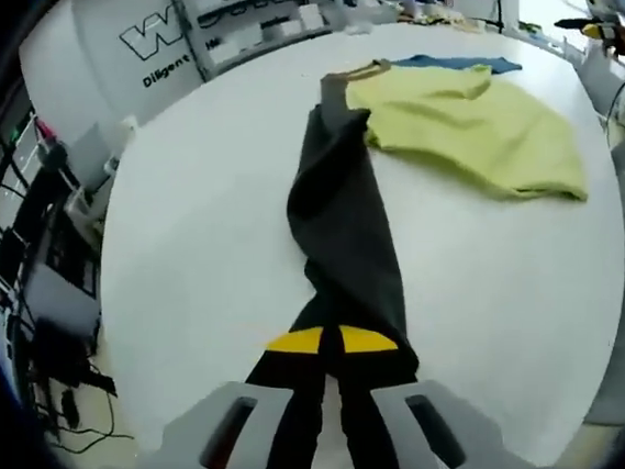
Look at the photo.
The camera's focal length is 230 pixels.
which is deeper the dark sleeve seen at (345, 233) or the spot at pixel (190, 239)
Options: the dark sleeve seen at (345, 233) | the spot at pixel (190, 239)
the spot at pixel (190, 239)

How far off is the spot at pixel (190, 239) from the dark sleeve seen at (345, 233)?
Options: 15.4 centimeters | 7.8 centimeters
15.4 centimeters

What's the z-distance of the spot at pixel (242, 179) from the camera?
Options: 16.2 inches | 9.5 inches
9.5 inches

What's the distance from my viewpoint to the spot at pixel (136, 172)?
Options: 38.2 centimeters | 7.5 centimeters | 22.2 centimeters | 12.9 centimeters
38.2 centimeters

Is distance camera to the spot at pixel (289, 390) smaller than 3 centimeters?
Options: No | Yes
No

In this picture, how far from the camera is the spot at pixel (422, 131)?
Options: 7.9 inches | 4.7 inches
7.9 inches

